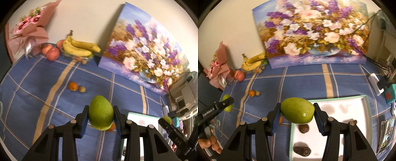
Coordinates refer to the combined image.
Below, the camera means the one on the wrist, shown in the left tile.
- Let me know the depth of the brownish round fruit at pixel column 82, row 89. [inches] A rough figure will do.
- About 11 inches.
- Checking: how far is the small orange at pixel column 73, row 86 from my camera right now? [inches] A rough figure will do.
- About 11 inches.
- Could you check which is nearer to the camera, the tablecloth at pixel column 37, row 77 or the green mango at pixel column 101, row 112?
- The green mango.
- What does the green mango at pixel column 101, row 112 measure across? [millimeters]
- About 33 millimeters.
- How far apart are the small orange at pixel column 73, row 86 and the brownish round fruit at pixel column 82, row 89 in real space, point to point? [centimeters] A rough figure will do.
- About 4 centimeters.
